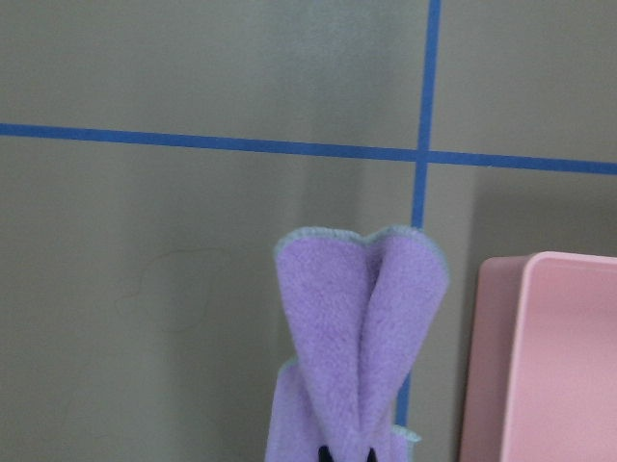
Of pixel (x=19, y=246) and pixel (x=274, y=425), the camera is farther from pixel (x=19, y=246).
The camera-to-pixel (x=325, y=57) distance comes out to 373 mm.
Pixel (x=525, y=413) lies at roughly 366 mm from the camera.
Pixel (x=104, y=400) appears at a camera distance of 378 mm.
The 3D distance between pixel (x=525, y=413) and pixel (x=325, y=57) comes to 339 mm.
